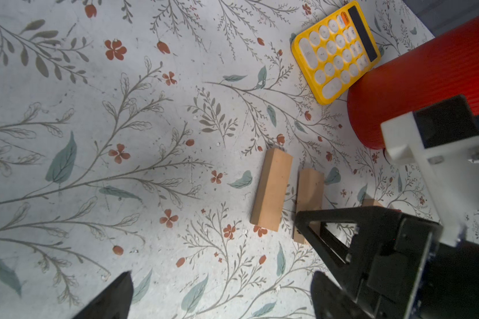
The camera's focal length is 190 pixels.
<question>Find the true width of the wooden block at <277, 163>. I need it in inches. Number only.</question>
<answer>1.1</answer>
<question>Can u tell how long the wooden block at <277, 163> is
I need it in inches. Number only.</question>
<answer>2.9</answer>
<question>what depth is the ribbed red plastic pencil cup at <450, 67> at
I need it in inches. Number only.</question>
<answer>7.2</answer>
